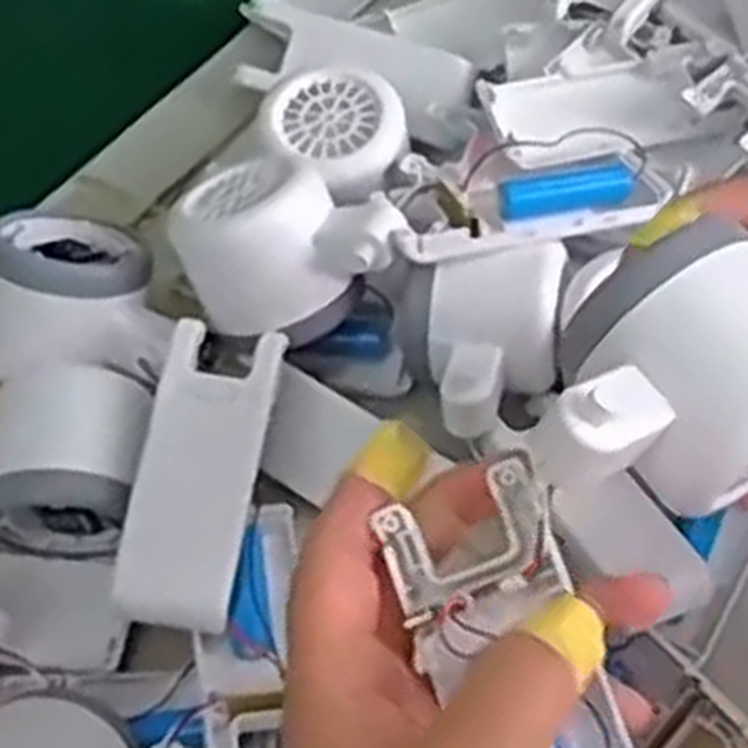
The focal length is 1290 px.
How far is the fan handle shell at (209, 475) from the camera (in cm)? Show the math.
Edge pixels: (204, 324), (137, 622)
Physical size ≈ 10.6 cm
Size in pixels = √((204 − 137)² + (622 − 324)²) = 305 px
Distance from the camera = focal length × physical size ÷ size in pixels = 1290 × 10.6 ÷ 305 = 44.8 cm
